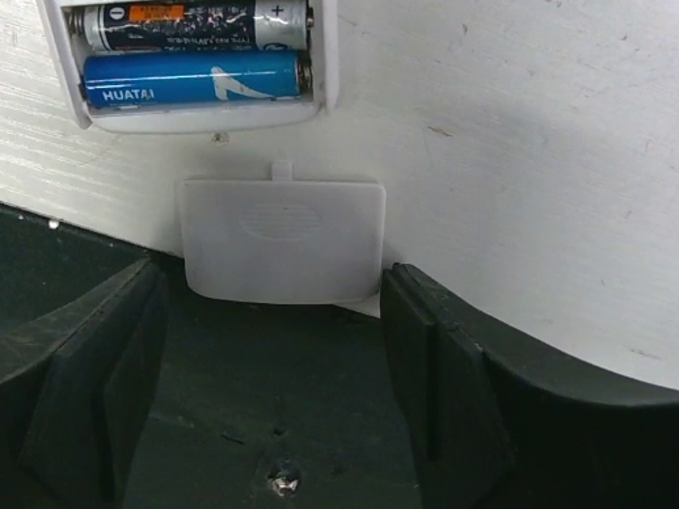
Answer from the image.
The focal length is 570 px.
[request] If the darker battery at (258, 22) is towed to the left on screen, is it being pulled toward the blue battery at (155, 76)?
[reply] yes
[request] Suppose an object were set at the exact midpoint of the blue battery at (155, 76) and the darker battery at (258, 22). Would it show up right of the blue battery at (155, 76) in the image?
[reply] yes
